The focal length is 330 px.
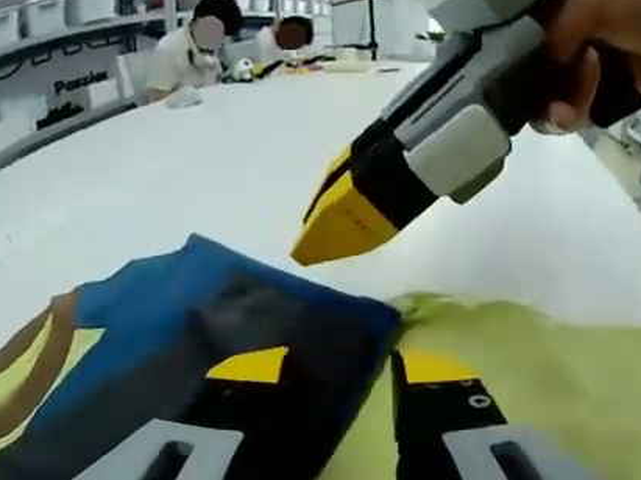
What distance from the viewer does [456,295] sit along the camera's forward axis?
165mm

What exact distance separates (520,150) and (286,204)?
0.297 m

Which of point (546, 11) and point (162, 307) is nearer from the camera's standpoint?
point (546, 11)

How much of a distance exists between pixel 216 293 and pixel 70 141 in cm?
79.1

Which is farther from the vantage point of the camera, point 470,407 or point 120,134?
point 120,134

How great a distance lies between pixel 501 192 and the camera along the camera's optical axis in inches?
10.12

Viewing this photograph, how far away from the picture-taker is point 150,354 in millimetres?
139

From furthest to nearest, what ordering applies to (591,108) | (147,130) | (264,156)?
(147,130) → (264,156) → (591,108)

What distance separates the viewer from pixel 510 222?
0.714ft

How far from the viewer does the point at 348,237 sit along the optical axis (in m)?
0.125

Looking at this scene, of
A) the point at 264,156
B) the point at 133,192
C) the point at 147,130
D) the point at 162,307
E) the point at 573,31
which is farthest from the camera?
the point at 147,130

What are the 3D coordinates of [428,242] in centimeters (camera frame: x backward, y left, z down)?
(-20.8, -7.0, 0.2)

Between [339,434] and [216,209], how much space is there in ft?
0.680

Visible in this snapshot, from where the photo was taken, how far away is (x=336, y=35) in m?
4.179

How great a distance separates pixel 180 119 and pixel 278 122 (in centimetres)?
27.3

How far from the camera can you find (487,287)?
16.6cm

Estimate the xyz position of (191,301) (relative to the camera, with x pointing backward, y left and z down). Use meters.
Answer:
(-0.168, 0.070, 0.034)

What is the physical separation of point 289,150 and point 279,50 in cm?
187.6

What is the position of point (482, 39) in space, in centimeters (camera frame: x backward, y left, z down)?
(-9.6, -6.0, -7.4)

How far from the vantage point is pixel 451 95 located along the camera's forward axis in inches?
3.67

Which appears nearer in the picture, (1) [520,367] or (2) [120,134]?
(1) [520,367]

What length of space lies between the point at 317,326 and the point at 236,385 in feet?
0.223

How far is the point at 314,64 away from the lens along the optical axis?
52.90 inches
